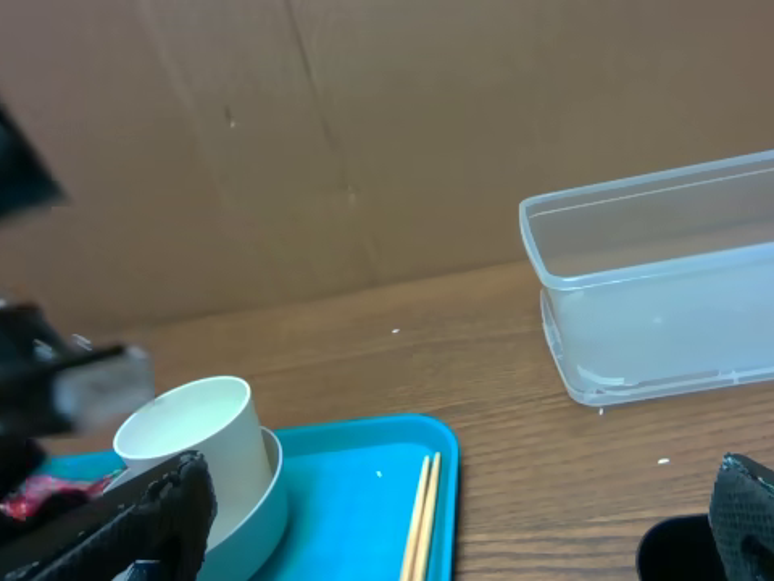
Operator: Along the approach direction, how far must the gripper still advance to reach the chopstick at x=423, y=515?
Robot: 156 mm.
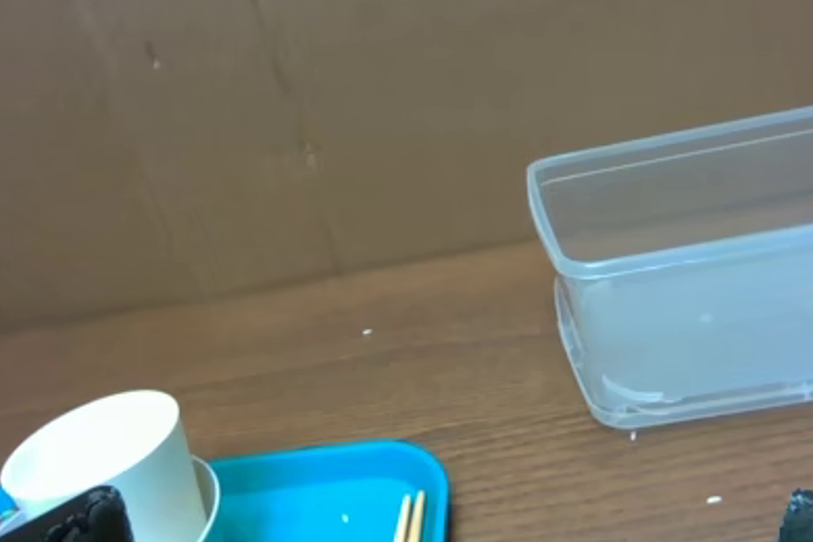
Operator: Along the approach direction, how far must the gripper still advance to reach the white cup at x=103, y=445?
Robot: 179 mm.
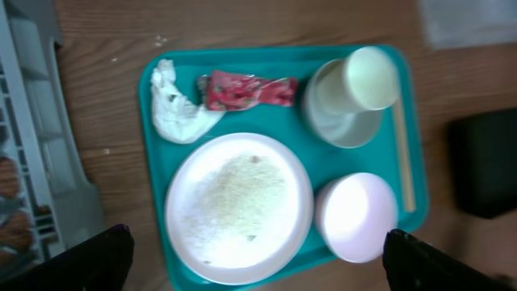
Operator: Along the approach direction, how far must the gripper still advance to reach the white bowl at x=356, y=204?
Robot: 242 mm.
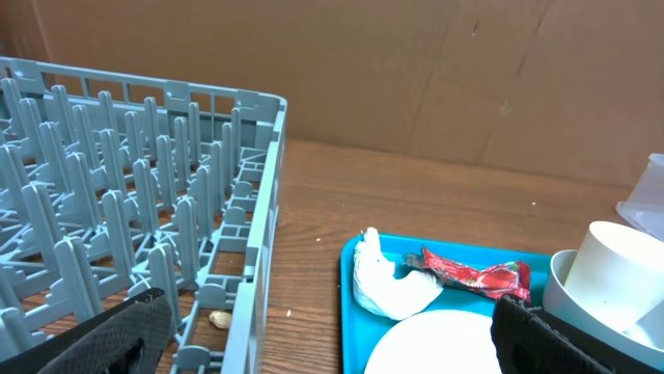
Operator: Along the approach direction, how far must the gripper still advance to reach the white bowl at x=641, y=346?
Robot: 104 mm.
